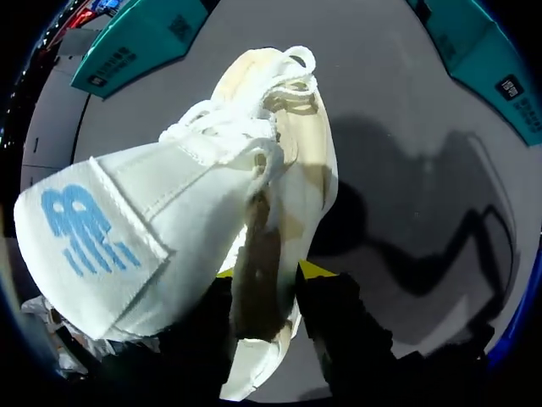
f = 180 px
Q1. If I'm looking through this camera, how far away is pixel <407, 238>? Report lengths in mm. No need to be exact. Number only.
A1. 135

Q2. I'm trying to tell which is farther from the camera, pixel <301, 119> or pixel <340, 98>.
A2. pixel <340, 98>

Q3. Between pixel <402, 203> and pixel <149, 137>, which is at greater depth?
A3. pixel <149, 137>

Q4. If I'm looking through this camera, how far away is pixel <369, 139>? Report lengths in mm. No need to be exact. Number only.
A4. 145

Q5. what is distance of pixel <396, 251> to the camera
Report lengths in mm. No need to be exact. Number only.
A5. 138

